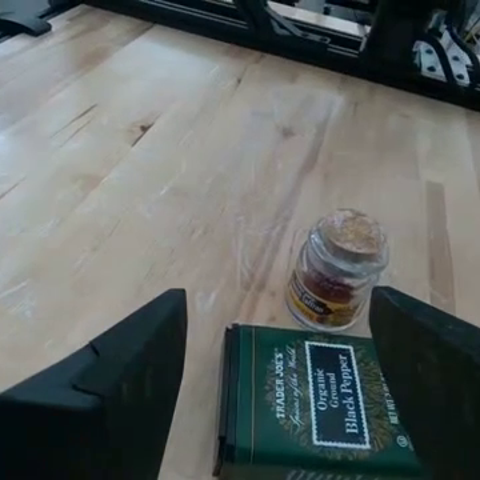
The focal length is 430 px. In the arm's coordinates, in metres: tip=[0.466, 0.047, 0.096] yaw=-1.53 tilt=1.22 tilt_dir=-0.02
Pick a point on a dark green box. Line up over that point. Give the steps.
Dark green box: pixel (310, 422)
Going straight down, the gripper lands at: (238, 432)
Gap right in the picture ~ 0.026 m
Gap up in the picture ~ 0.005 m
Picture right, in the arm's axes = (cos(yaw), sin(yaw)) = (cos(-1.53), sin(-1.53)) = (0.041, -0.999)
Picture up, in the arm's axes = (-sin(yaw), cos(yaw)) = (0.999, 0.041)
Move = gap right * picture right + gap up * picture up = 0.026 * (0.041, -0.999) + 0.005 * (0.999, 0.041) = (0.006, -0.026) m
Target = tip + move = (0.466, 0.047) + (0.006, -0.026) = (0.472, 0.021) m
Length of the move = sqrt(0.006**2 + (-0.026)**2) = 0.027 m
Lined up before the move (within 0.02 m)? 0.027 >= 0.02, so no
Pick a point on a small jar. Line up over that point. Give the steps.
Small jar: pixel (342, 262)
Going straight down, the gripper lands at: (238, 432)
Gap right in the picture ~ 0.043 m
Gap up in the picture ~ 0.070 m
Picture right, in the arm's axes = (cos(yaw), sin(yaw)) = (cos(-1.53), sin(-1.53)) = (0.041, -0.999)
Picture up, in the arm's axes = (-sin(yaw), cos(yaw)) = (0.999, 0.041)
Move = gap right * picture right + gap up * picture up = 0.043 * (0.041, -0.999) + 0.070 * (0.999, 0.041) = (0.072, -0.040) m
Target = tip + move = (0.466, 0.047) + (0.072, -0.040) = (0.538, 0.007) m
Length of the move = sqrt(0.072**2 + (-0.040)**2) = 0.082 m
Lined up before the move (within 0.02 m)? 0.082 >= 0.02, so no
